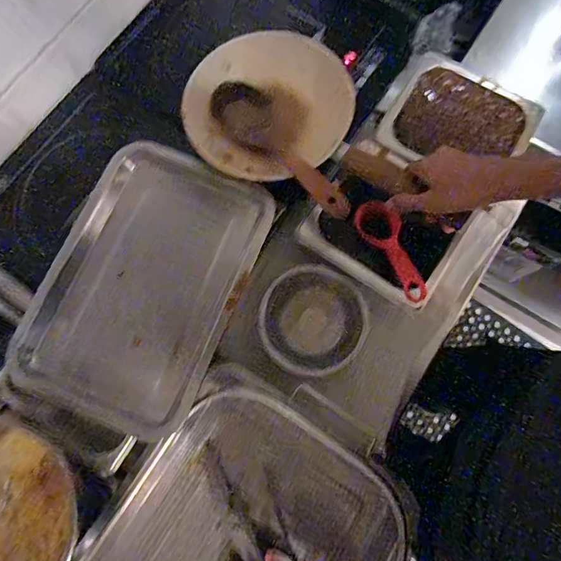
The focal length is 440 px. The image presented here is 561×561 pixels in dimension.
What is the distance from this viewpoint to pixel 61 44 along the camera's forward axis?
54.5 cm

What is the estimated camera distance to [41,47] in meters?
0.519

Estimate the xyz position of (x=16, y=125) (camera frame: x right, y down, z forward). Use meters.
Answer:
(-0.333, -0.195, 0.552)

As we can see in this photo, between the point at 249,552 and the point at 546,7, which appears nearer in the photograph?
the point at 249,552

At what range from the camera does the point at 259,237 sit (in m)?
0.549

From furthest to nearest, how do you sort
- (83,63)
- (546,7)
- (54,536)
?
(546,7), (83,63), (54,536)

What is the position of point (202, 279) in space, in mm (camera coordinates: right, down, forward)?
(-96, -2, 546)

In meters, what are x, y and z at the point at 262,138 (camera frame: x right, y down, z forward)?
(-0.023, -0.176, 0.542)

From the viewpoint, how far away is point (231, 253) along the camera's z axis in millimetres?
550

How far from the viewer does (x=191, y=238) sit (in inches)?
21.68

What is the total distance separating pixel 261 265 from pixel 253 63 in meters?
0.260

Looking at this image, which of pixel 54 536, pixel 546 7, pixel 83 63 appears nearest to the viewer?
pixel 54 536

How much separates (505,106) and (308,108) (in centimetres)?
26.0

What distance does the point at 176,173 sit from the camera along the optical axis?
54.9 cm

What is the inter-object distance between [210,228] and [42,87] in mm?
281

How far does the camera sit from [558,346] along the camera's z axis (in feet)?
4.015

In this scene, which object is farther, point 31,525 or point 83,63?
point 83,63

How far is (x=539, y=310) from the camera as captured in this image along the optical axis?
121.4cm

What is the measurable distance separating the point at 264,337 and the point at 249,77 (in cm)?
33.5

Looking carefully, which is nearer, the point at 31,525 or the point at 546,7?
the point at 31,525

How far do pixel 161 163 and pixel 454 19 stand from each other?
2.412 feet

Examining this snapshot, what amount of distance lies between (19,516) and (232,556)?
23.8cm

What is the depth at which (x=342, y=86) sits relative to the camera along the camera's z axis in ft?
1.787
